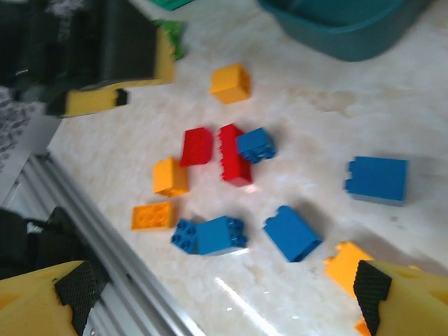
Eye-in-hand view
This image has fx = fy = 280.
- The big blue block at pixel (376, 179): nearer than 100 mm to the end effector's fingertips? (yes/no)
- no
